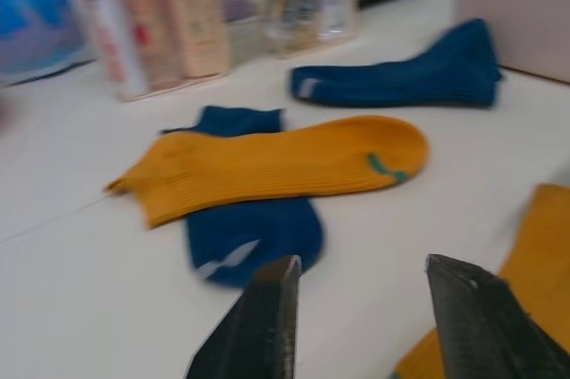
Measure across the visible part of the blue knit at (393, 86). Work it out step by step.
True span ≈ 16.0 cm
Edges: (331, 104), (496, 58)
Apparent span = √((496 - 331)² + (104 - 58)²) = 171 px
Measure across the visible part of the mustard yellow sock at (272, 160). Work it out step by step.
True span ≈ 22.8 cm
Edges: (107, 188), (422, 136)
Apparent span = √((422 - 107)² + (188 - 136)²) = 319 px
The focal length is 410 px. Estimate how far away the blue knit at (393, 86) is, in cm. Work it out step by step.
Distance = focal length × true span / apparent span = 410 × 16.0 / 171 = 38.4 cm
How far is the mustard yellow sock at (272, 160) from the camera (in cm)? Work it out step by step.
Distance = focal length × true span / apparent span = 410 × 22.8 / 319 = 29.3 cm
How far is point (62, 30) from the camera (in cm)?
43.3
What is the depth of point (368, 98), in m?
0.358
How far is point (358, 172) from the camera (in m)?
0.284
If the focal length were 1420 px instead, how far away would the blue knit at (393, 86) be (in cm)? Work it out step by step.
Distance = focal length × true span / apparent span = 1420 × 16.0 / 171 = 132.9 cm
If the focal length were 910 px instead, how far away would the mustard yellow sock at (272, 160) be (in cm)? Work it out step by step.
Distance = focal length × true span / apparent span = 910 × 22.8 / 319 = 65.0 cm
